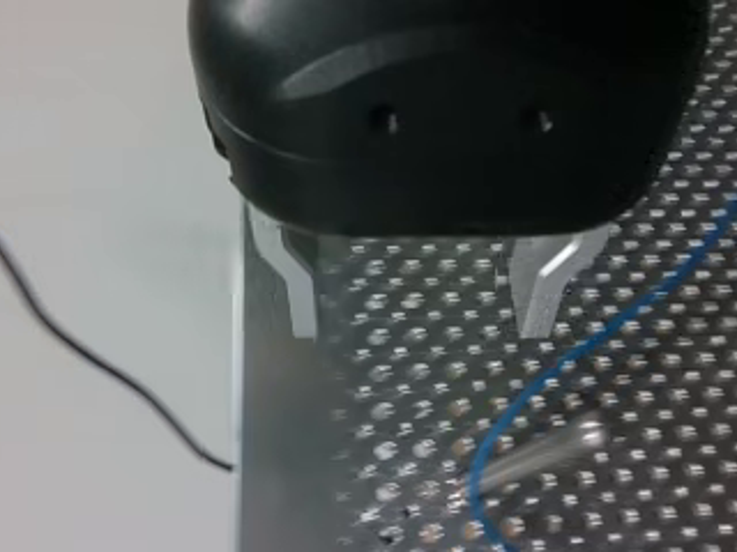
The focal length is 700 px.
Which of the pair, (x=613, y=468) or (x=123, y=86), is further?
(x=123, y=86)

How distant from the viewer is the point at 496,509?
34.2 cm

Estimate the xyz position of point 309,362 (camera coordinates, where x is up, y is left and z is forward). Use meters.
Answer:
(-0.045, 0.030, 0.359)

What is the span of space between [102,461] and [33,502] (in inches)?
1.37

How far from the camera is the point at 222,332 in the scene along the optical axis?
0.364 m

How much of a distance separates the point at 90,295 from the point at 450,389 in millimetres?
195

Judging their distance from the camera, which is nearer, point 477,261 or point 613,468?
point 613,468

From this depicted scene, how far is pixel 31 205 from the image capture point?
15.14 inches

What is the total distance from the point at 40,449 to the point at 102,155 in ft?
0.545

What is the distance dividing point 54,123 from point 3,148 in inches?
1.22

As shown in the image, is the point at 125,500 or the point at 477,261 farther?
the point at 477,261

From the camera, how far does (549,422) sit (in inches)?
14.25

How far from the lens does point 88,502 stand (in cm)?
32.9

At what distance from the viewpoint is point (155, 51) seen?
435mm

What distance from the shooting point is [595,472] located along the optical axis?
1.168 feet

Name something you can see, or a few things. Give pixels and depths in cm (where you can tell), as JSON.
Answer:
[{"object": "thin black wire", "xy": [44, 320]}, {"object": "plain metal post", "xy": [540, 451], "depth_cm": 23.7}]

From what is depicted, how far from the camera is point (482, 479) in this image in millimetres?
301

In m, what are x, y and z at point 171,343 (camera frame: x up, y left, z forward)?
(-0.035, 0.102, 0.361)
